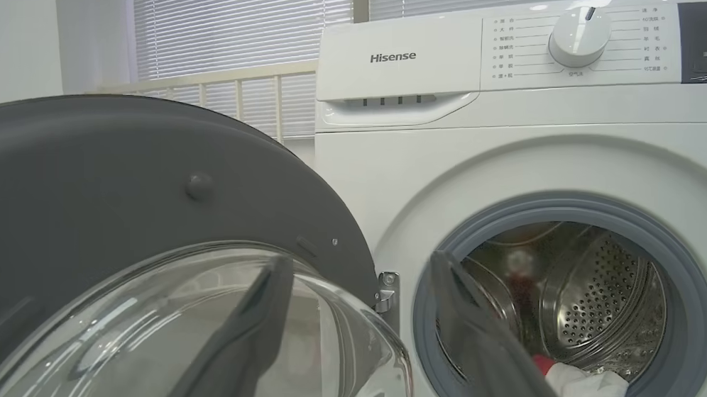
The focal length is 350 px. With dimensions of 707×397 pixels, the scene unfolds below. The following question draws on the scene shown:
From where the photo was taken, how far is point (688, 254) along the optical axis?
0.340m

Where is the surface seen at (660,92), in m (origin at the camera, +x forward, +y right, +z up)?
(0.334, 0.310, 0.109)

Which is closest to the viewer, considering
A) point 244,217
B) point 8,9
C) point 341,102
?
point 244,217

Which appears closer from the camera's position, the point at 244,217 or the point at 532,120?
the point at 244,217

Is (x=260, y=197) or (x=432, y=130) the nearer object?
(x=260, y=197)

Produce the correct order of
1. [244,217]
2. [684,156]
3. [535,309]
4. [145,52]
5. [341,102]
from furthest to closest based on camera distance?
[145,52] → [535,309] → [341,102] → [684,156] → [244,217]

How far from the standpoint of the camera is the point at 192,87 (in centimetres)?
161.9

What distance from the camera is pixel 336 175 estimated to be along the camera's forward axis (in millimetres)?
459

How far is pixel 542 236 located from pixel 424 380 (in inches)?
17.22

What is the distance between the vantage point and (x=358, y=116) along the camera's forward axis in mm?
451

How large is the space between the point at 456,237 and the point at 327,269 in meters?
0.190

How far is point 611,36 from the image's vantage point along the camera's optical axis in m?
0.351

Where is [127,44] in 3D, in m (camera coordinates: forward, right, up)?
(1.947, -1.202, 0.821)

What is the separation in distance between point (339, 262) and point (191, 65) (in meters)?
1.834

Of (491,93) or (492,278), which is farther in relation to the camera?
(492,278)

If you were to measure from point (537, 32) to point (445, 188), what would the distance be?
197 millimetres

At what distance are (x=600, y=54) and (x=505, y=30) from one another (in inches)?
4.03

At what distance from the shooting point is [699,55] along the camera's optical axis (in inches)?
12.69

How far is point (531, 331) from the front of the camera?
73.1 cm

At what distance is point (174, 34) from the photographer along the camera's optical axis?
1.837 m

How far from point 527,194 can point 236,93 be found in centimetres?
141.1

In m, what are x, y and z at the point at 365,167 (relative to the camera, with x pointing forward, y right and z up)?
(0.447, 0.016, 0.038)

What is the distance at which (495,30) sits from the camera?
1.300ft
